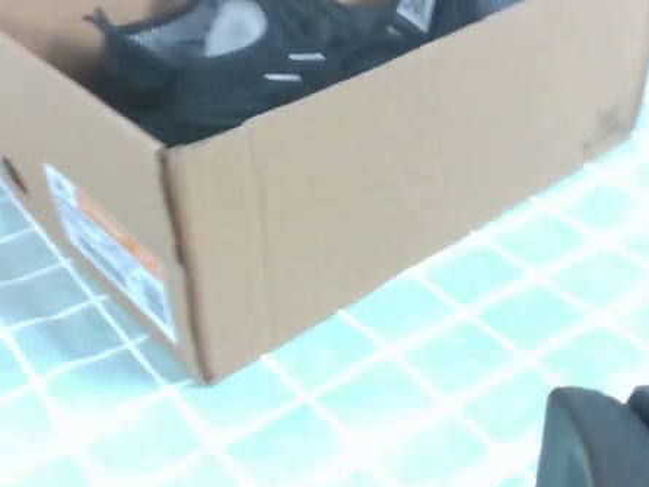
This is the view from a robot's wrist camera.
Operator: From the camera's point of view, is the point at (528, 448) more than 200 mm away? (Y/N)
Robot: Y
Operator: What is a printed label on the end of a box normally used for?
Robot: showing what is inside
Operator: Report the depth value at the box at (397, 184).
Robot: ~407 mm
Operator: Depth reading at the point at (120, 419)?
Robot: ~376 mm
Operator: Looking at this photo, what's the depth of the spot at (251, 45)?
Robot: ~475 mm
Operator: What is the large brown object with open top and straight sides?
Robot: It is an open cardboard box.
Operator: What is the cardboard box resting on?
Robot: a pale blue-green surface with a white grid
